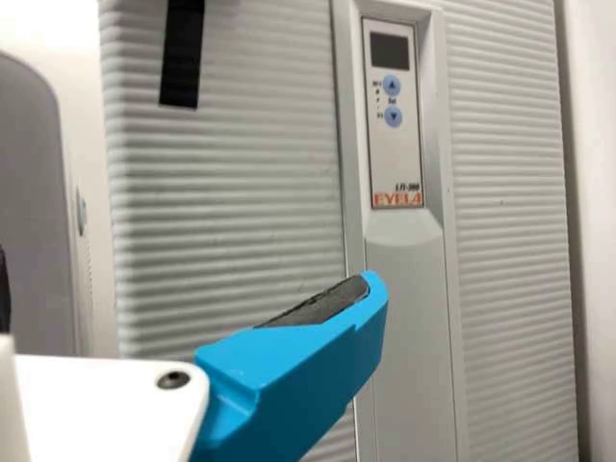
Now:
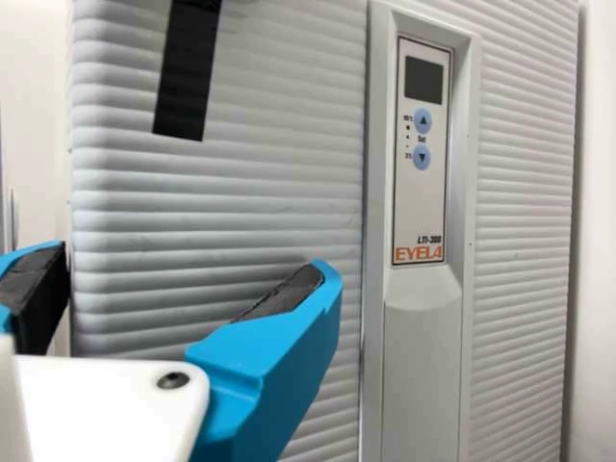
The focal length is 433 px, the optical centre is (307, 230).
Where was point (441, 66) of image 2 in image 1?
[405, 38]
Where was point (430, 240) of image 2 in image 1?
[408, 187]
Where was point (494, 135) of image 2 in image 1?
[466, 93]
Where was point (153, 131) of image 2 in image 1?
[160, 101]
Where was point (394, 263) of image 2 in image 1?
[373, 207]
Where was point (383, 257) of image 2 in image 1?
[361, 202]
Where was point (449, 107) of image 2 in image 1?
[418, 72]
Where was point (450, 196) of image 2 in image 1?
[426, 149]
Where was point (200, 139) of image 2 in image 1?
[196, 107]
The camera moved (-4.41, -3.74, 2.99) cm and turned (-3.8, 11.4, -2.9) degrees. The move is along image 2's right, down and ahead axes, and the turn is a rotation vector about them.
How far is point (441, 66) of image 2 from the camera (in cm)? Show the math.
In image 1: (405, 38)
Lens distortion: small
Without the rotation = (405, 38) rotated by (3.8, -11.4, 2.9) degrees = (329, 11)
Shift in x = 329 − 441 = -112 px
Pixels from centre = 329 − 307 = 22 px
Depth = (focal length × move right − pixels from centre × move ahead) ÷ shift = (433 × (-4.41) − 22 × 2.99) ÷ (-112) = (-1909.53 − 65.78) ÷ (-112) = -1975.31 ÷ (-112) = 17.6 cm
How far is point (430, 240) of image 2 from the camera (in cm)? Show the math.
In image 1: (408, 187)
Lens distortion: small
Without the rotation = (408, 187) rotated by (3.8, -11.4, 2.9) degrees = (323, 162)
Shift in x = 323 − 430 = -107 px
Pixels from centre = 323 − 307 = 16 px
Depth = (focal length × move right − pixels from centre × move ahead) ÷ shift = (433 × (-4.41) − 16 × 2.99) ÷ (-107) = (-1909.53 − 47.84) ÷ (-107) = -1957.37 ÷ (-107) = 18.3 cm
